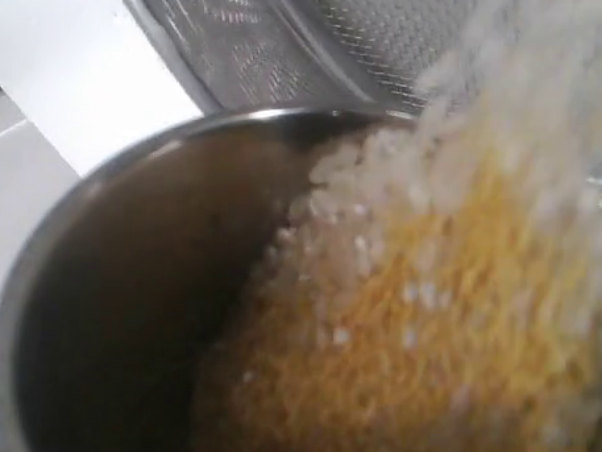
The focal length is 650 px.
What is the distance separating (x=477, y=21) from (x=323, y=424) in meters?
0.107

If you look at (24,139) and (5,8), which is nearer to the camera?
(5,8)

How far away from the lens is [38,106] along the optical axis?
19.69 inches

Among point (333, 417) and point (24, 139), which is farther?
point (24, 139)

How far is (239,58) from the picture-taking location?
7.16 inches

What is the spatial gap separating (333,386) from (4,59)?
486 millimetres

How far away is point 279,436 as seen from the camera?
83mm

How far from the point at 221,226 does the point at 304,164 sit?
1.8 cm

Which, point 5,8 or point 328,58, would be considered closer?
point 328,58

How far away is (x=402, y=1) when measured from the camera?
0.164m

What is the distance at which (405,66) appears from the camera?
17.5 cm

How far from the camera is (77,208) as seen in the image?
9.0cm

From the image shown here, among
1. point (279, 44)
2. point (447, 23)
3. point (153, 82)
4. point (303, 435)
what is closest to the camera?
point (303, 435)

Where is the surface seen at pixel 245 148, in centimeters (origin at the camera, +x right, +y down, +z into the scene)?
(-0.9, -1.3, 10.5)

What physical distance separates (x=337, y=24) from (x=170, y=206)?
0.333 feet

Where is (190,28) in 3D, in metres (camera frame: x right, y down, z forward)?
(-0.030, -0.054, 0.178)

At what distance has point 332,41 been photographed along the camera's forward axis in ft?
0.609

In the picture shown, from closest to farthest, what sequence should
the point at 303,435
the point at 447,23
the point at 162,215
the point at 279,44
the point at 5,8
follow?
the point at 303,435 < the point at 162,215 < the point at 447,23 < the point at 279,44 < the point at 5,8

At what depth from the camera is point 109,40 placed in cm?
32.9

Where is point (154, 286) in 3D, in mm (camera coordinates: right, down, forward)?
(-24, 10, 108)

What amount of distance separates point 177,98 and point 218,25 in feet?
0.434

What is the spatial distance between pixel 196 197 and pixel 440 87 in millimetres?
90

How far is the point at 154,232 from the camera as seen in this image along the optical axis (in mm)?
104
